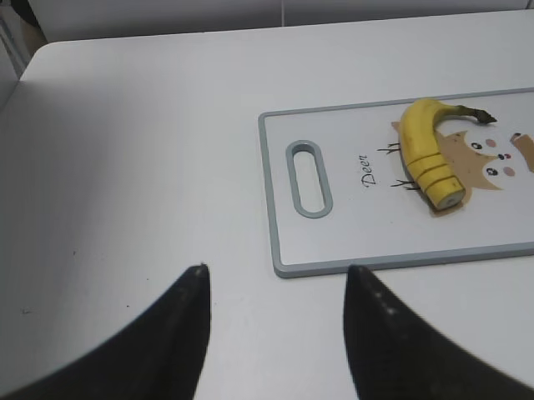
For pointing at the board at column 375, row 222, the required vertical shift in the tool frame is down.
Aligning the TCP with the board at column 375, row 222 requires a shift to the right.
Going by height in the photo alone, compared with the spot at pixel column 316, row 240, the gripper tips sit lower.
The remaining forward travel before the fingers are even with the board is 26.6cm.
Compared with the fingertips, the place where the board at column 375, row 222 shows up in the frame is higher.
